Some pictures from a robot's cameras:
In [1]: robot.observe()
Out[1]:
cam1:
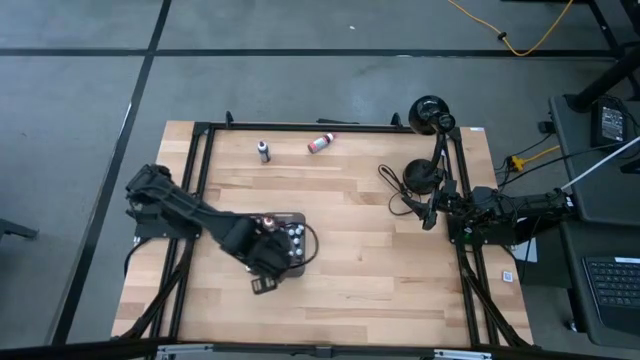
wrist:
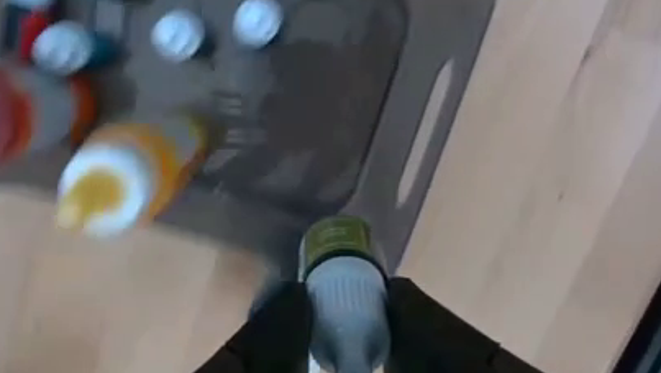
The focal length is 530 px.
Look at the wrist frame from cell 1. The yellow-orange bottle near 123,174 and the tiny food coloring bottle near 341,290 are 102mm apart.
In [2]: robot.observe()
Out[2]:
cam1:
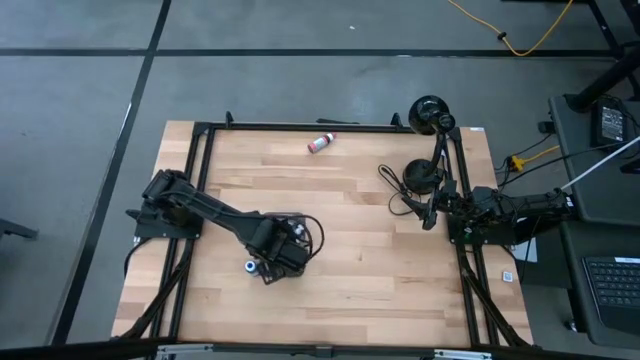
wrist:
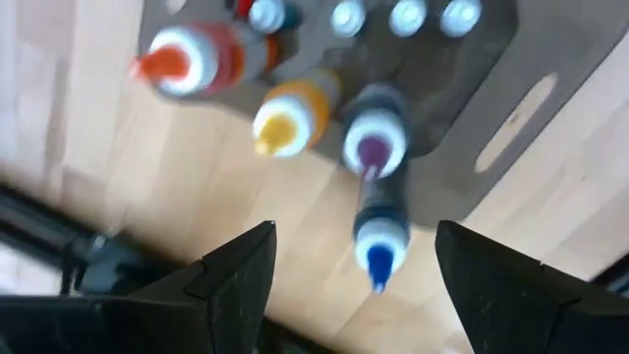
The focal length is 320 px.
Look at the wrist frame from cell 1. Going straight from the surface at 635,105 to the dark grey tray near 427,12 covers 117mm.
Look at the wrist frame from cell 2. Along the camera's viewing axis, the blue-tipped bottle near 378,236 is 172mm out.
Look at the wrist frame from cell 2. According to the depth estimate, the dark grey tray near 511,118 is 226mm from the camera.
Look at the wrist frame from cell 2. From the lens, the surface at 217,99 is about 253mm away.
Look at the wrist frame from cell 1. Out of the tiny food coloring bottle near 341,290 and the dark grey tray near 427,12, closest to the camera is the tiny food coloring bottle.
